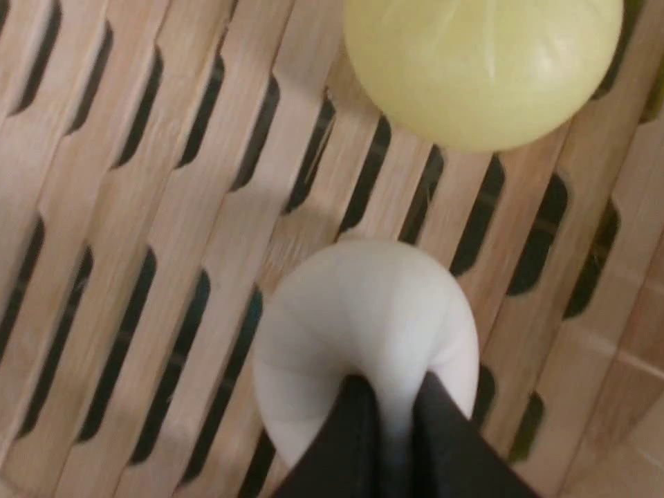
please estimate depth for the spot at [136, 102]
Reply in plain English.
I'd estimate 15.7cm.

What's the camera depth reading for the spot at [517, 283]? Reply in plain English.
Looks like 14.6cm.

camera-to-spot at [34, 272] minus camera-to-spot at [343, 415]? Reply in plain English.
The spot at [34, 272] sits 6.3cm further back.

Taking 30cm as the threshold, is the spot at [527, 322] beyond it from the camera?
no

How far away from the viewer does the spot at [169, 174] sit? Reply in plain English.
The spot at [169, 174] sits about 15.6cm away.

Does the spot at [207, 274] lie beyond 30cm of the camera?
no

